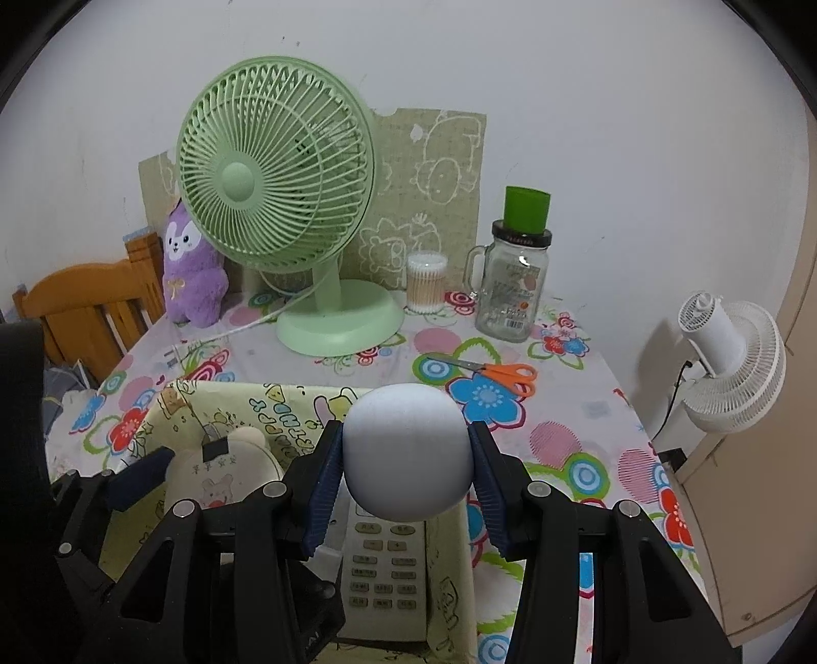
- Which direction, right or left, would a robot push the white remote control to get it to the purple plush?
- Left.
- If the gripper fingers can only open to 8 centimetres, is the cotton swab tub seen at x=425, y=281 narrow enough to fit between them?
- Yes.
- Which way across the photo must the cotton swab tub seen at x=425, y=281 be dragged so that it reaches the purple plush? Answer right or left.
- Left.
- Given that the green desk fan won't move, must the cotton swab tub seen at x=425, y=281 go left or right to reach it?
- Left.
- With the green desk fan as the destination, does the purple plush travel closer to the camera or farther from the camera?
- Closer.
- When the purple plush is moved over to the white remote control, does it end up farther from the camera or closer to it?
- Closer.
